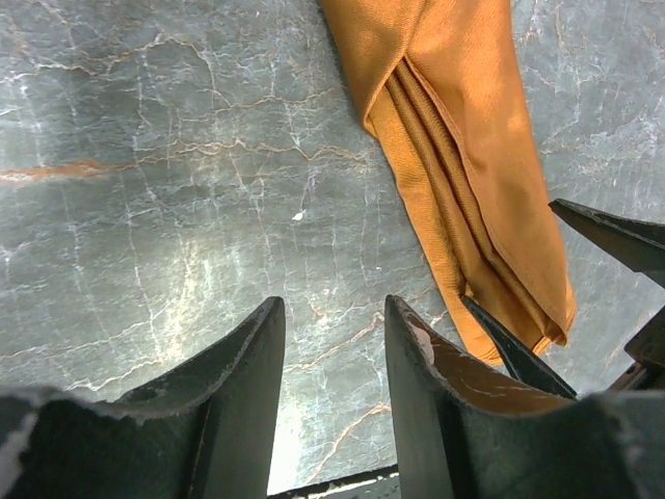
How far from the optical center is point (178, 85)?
0.16 meters

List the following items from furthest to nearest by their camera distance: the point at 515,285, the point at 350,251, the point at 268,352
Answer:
1. the point at 515,285
2. the point at 350,251
3. the point at 268,352

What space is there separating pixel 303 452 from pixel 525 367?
0.13 metres

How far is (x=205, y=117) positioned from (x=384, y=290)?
130mm

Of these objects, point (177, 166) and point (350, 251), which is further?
point (350, 251)

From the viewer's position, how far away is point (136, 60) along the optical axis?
0.15 m

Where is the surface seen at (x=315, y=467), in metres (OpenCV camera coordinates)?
(-0.010, 0.128, 0.263)

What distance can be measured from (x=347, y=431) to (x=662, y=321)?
17.9cm

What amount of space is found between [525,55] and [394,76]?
0.09 meters

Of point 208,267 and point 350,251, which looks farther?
point 350,251

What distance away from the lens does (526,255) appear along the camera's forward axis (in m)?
0.27

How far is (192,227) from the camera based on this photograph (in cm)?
17.8

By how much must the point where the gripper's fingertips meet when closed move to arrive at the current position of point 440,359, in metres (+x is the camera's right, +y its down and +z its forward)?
(0.022, 0.003, -0.058)

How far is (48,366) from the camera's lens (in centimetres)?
16.7

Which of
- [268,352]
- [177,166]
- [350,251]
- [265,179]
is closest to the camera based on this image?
[268,352]

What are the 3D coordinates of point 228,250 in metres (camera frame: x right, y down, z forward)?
(-0.044, 0.000, 0.189)

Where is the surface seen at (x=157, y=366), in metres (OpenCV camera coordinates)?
(-0.074, 0.049, 0.190)

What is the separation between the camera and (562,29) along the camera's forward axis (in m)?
0.25

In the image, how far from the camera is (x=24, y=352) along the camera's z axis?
161 mm

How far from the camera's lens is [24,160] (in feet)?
0.47

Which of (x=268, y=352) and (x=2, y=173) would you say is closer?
(x=268, y=352)

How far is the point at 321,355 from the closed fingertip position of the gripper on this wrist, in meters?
0.10

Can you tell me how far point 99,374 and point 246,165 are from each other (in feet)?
0.33

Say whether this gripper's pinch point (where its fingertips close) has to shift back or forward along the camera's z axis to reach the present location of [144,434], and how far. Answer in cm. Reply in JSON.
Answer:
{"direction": "back", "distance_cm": 10.6}

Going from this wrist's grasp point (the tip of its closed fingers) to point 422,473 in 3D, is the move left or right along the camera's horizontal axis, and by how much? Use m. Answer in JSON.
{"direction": "right", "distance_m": 0.017}

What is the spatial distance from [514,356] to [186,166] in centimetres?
17.2

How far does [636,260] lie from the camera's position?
0.720ft
